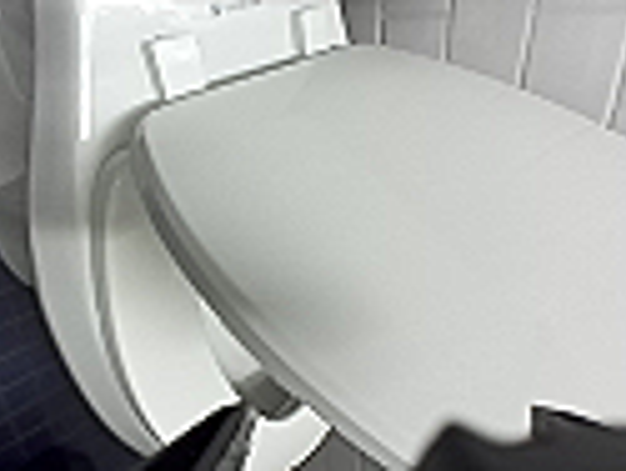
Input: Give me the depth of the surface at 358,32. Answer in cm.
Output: 53.1
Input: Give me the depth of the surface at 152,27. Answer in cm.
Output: 28.8
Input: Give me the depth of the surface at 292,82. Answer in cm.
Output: 32.5
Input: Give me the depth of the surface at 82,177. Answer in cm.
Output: 27.8
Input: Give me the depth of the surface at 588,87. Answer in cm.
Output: 40.5
